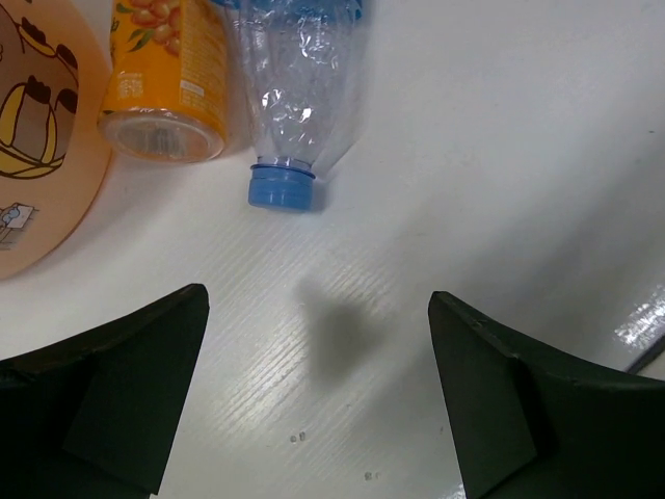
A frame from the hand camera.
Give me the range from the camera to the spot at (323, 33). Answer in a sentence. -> I'd estimate 9.0 inches.
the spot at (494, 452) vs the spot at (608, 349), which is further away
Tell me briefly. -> Farther: the spot at (608, 349)
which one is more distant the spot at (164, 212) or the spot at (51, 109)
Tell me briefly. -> Farther: the spot at (164, 212)
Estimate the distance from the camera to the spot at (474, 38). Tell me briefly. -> Roughly 8.5 inches.
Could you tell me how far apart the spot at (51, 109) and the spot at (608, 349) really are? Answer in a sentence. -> I get 11.4 inches.
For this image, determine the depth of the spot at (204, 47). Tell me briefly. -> 8.1 inches.
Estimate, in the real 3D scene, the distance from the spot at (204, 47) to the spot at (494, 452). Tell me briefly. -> 8.5 inches
